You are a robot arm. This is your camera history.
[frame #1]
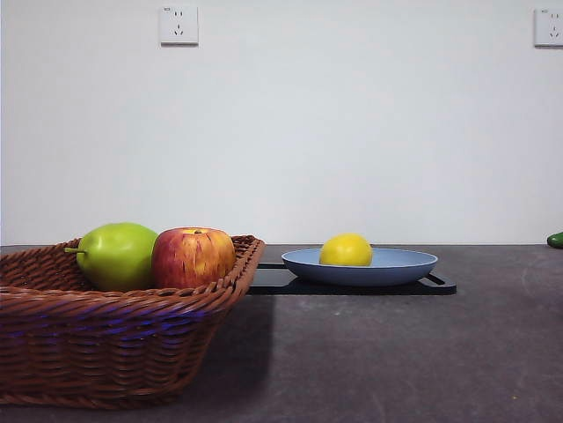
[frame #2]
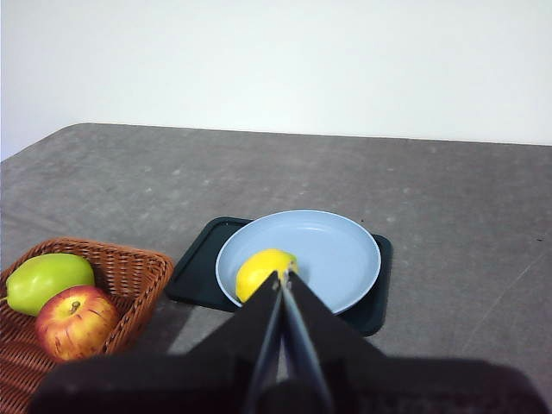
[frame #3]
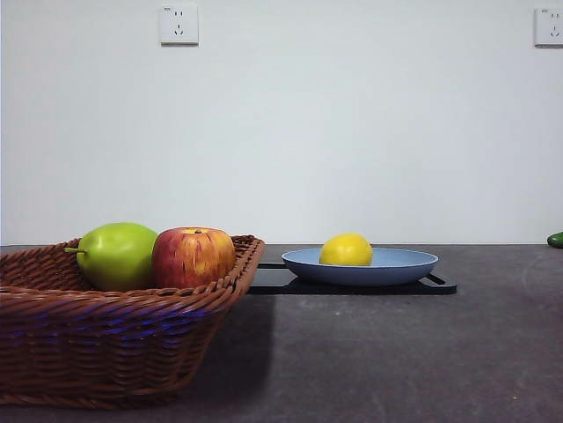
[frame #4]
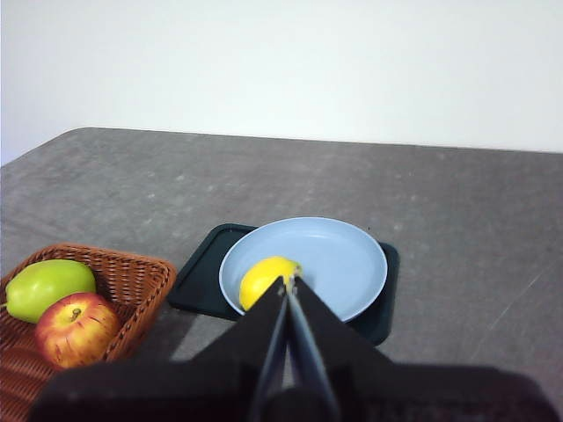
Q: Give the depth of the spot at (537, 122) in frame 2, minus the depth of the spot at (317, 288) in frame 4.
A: 22.4 cm
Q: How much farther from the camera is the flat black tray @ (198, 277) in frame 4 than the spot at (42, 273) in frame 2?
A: 8.9 cm
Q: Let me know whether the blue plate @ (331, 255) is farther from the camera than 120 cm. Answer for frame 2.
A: No
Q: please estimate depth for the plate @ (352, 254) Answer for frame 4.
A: 50.4 cm
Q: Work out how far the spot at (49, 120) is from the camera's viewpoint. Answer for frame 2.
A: 101.8 cm
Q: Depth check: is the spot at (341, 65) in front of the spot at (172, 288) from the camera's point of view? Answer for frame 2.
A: No
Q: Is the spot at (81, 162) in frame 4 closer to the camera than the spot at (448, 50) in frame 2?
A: No
